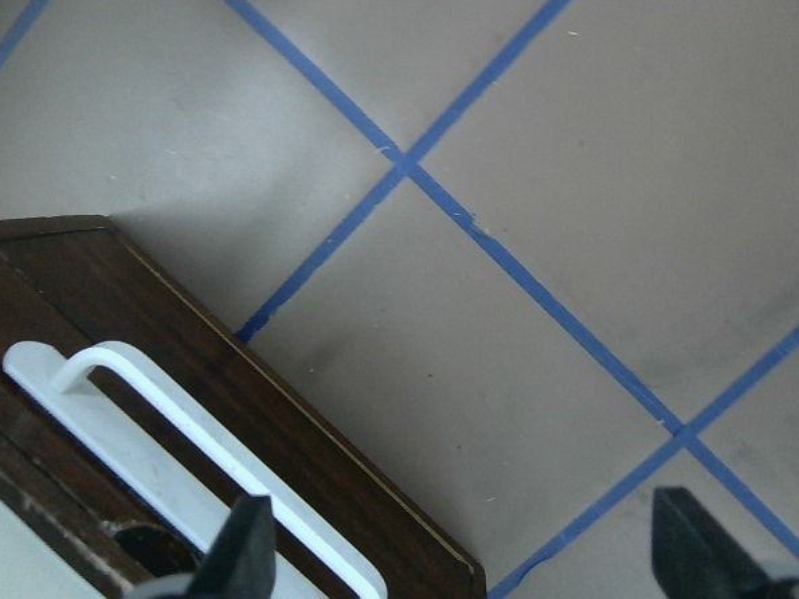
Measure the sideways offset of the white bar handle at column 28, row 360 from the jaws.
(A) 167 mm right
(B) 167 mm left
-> (B) 167 mm left
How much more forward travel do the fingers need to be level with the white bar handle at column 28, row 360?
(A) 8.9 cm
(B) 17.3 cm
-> (A) 8.9 cm
